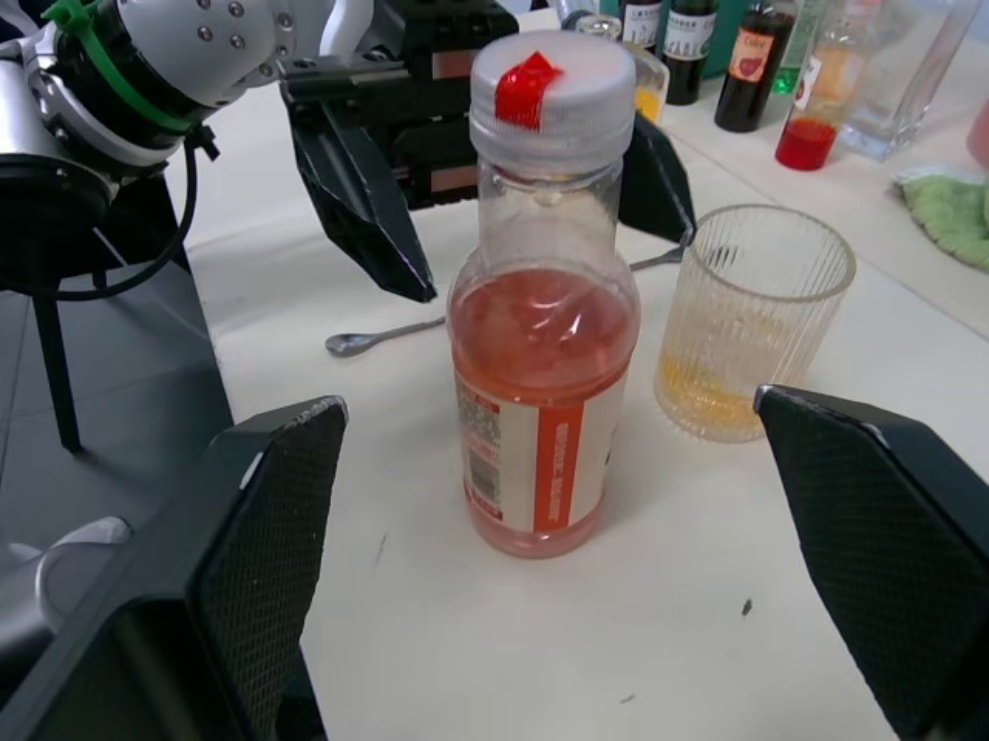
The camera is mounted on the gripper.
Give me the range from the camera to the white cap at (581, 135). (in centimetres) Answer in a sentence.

The white cap at (581, 135) is at a depth of 13.0 cm.

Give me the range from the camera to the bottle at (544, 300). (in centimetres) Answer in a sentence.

The bottle at (544, 300) is at a depth of 16.8 cm.

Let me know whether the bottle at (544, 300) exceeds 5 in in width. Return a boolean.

False

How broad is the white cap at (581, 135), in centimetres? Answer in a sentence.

The span of the white cap at (581, 135) from edge to edge is 3.6 cm.

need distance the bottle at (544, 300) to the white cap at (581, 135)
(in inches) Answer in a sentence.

The vector from the bottle at (544, 300) to the white cap at (581, 135) has a length of 2.0 in.

